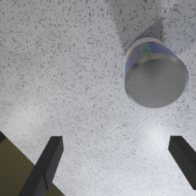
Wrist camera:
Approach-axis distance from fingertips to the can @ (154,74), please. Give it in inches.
2.3 in from the fingertips.
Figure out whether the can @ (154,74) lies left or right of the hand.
I'd say right.
